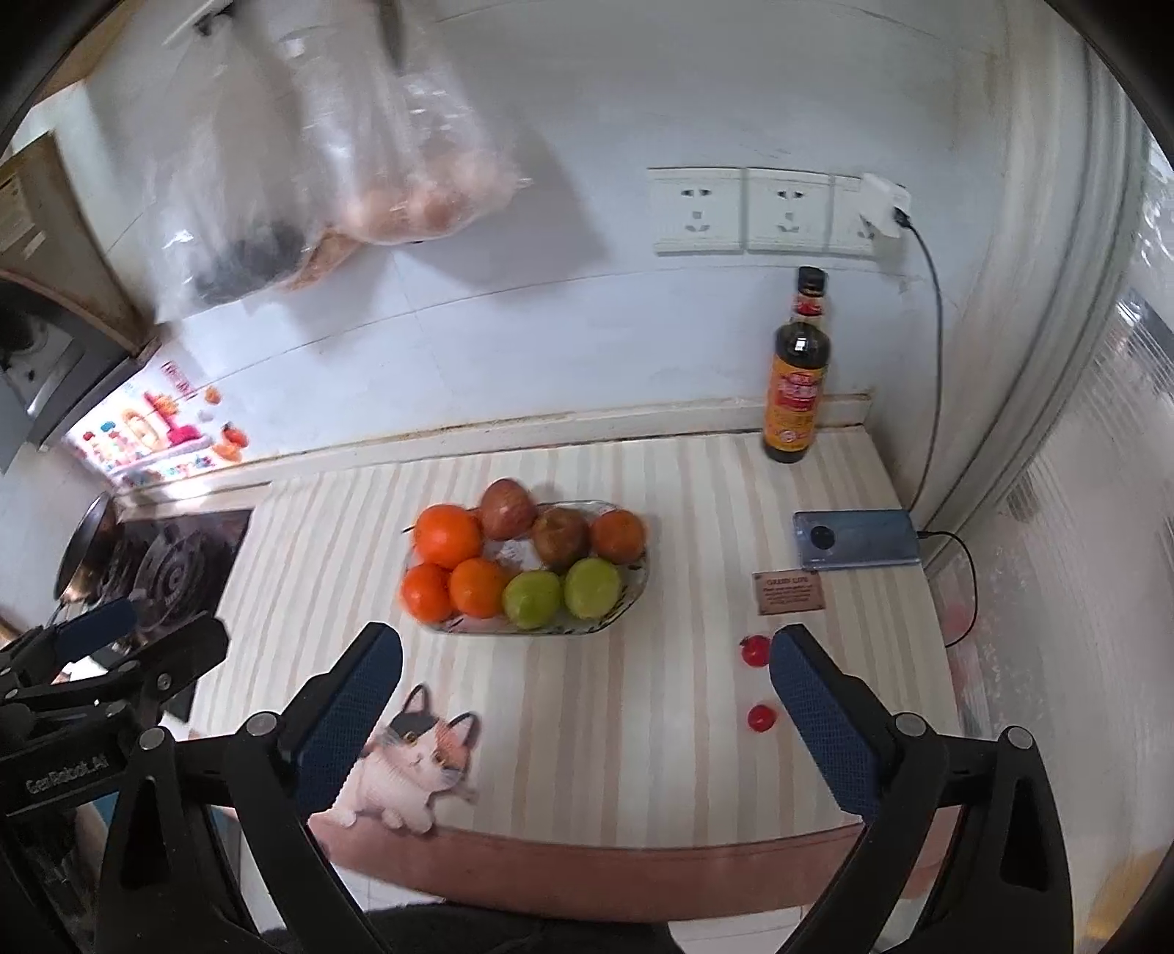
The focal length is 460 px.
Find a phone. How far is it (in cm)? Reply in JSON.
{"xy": [833, 538], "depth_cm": 45.0}
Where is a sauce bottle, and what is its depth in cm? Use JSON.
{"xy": [800, 346], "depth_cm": 40.4}
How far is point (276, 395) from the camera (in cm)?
54.4
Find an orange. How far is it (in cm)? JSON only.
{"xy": [446, 534], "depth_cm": 45.8}
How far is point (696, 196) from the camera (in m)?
0.336
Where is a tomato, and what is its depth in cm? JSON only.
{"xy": [425, 584], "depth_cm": 43.7}
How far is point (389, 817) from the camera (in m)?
0.349
